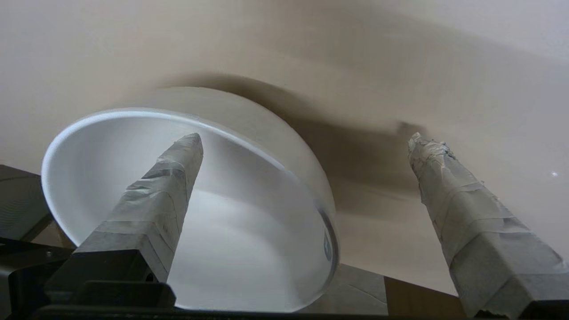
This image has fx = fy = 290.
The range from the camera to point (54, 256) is 43.4 cm.
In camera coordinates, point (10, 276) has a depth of 39.6 cm.
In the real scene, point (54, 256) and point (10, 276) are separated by 5.0 cm, point to point.
